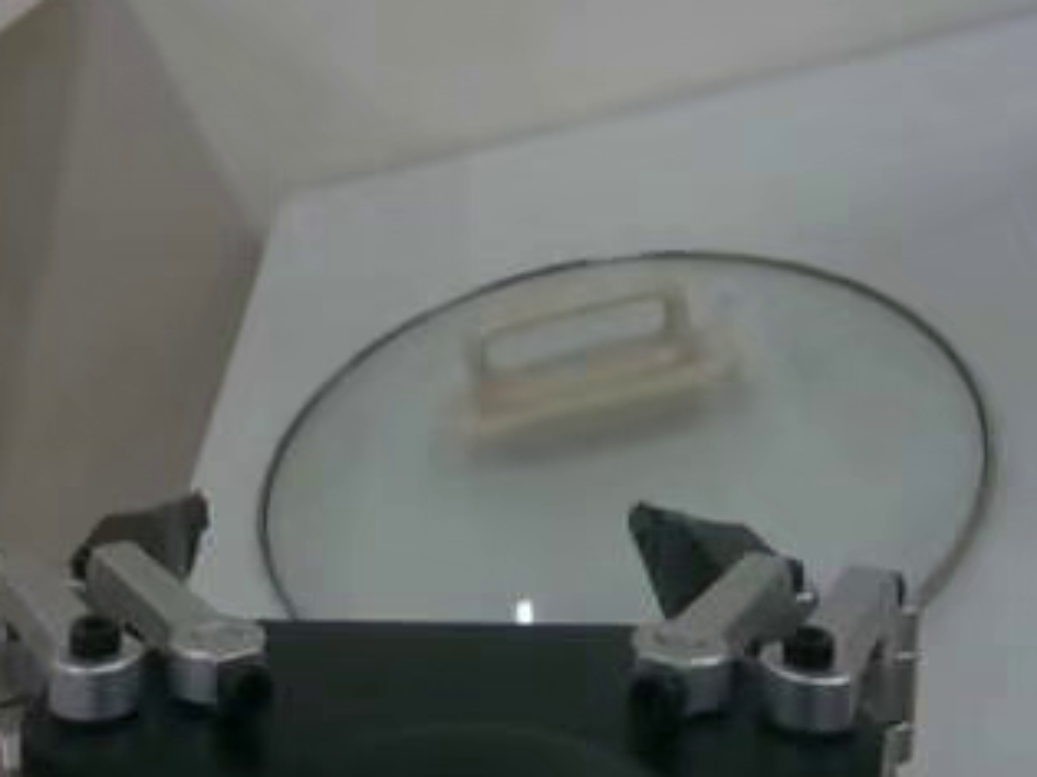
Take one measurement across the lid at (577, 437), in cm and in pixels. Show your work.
Physical span ~ 28.2 cm
Edge pixels: (288, 437), (985, 437)
Span in the image = 985 - 288 = 697 px
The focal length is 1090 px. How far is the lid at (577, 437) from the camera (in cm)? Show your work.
Depth = focal length * physical span / span in the image = 1090 * 28.2 / 697 = 44.1 cm
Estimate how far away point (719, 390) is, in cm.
44.5
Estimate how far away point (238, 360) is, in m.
0.58
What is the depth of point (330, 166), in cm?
76.6
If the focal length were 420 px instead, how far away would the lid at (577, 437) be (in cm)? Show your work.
Depth = focal length * physical span / span in the image = 420 * 28.2 / 697 = 17.0 cm
